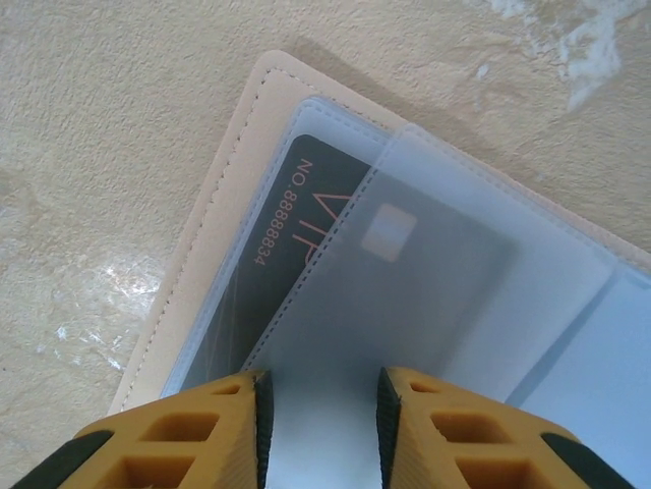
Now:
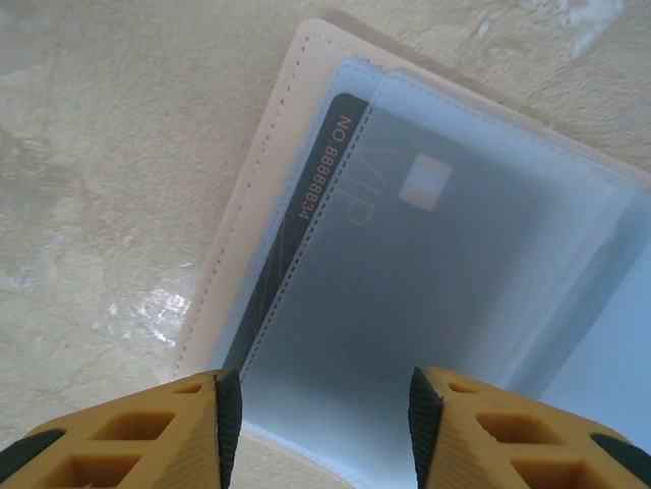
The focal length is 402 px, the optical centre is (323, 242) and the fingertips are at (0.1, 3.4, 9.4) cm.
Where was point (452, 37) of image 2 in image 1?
[449, 75]
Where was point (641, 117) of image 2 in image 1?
[625, 177]
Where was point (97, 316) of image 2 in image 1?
[42, 339]
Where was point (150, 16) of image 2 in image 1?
[117, 13]
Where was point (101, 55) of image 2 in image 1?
[56, 51]
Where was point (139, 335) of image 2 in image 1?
[91, 361]
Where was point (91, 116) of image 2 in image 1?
[42, 119]
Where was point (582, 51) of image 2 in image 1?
[576, 105]
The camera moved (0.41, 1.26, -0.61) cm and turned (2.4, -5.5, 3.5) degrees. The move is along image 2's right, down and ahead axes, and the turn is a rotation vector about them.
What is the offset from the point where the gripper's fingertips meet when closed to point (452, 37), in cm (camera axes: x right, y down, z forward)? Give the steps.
Match in image 1: (449, 75)
Lens distortion: small
Corrected for the turn = (449, 75) rotated by (-2.4, 5.5, -3.5) degrees = (480, 80)
Parallax in y = 80 - 37 = 43 px
Pixels from centre = 80 - 242 = -162 px
Depth = (focal length · move down - pixels from centre · move ahead) / parallax = (402 · 1.26 - (-162) · (-0.61)) / 43 = (506.52 - 98.82) / 43 = 407.7 / 43 = 9.5 cm
Right of the camera = (x - centre x) · depth / focal length = (452 - 323) · 9.5 / 402 = 3.0 cm
Down from the camera = (y - centre y) · depth / focal length = (37 - 242) · 9.5 / 402 = -4.8 cm
From the fingertips = (right, down, depth) - fingertips = (3.0, -4.8, 9.5) - (0.1, 3.4, 9.4) = (2.9, -8.2, 0.1) cm
Is that point where the fingertips would close? no
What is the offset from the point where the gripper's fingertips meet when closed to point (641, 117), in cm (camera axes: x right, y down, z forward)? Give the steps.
Match in image 1: (625, 177)
Lens distortion: small
Corrected for the turn = (625, 177) rotated by (-2.4, 5.5, -3.5) degrees = (683, 169)
Parallax in y = 169 - 117 = 52 px
Pixels from centre = 169 - 242 = -73 px
Depth = (focal length · move down - pixels from centre · move ahead) / parallax = (402 · 1.26 - (-73) · (-0.61)) / 52 = (506.52 - 44.53) / 52 = 461.99 / 52 = 8.9 cm
Right of the camera = (x - centre x) · depth / focal length = (641 - 323) · 8.9 / 402 = 7.0 cm
Down from the camera = (y - centre y) · depth / focal length = (117 - 242) · 8.9 / 402 = -2.8 cm
From the fingertips = (right, down, depth) - fingertips = (7.0, -2.8, 8.9) - (0.1, 3.4, 9.4) = (6.9, -6.2, -0.5) cm
Is that point where the fingertips would close? no
